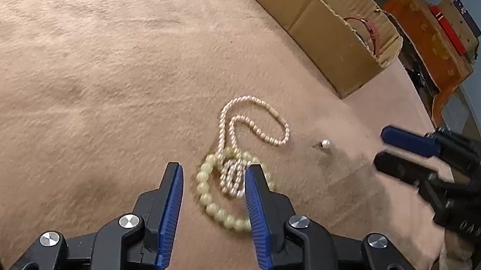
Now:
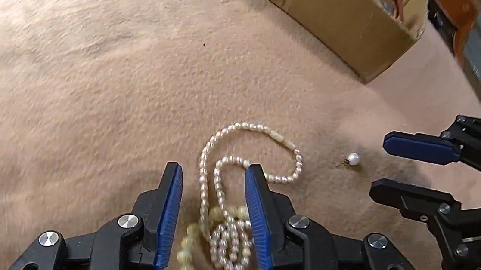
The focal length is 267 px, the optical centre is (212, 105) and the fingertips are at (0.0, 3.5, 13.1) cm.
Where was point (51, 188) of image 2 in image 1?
[107, 107]
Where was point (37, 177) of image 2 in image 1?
[97, 97]
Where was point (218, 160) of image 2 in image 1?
[233, 116]
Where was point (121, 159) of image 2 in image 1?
[166, 99]
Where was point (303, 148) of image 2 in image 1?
[291, 125]
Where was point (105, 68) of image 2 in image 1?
[161, 37]
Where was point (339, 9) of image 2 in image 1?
[330, 37]
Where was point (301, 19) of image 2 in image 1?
[300, 42]
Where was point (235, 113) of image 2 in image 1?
[247, 90]
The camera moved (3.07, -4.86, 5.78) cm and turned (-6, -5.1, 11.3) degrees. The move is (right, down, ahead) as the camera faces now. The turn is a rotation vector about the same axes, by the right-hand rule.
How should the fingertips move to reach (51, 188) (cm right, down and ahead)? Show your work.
Same point in image 1: (107, 107)
Lens distortion: too large to triangulate
Depth by eye ≈ 11.9 cm
Right of the camera ≈ -8.6 cm
Down from the camera ≈ 4.5 cm
Offset = (right, down, depth) - fingertips = (-8.6, 4.5, 11.9) - (0.0, 3.5, 13.1) = (-8.6, 1.0, -1.2) cm
Would closing now pinch that exact spot? no
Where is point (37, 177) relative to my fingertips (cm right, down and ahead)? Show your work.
Same point in image 1: (97, 97)
Lens distortion: too large to triangulate
Depth by eye ≈ 12.0 cm
Right of the camera ≈ -9.6 cm
Down from the camera ≈ 4.0 cm
Offset = (right, down, depth) - fingertips = (-9.6, 4.0, 12.0) - (0.0, 3.5, 13.1) = (-9.6, 0.5, -1.1) cm
Would closing now pinch that exact spot? no
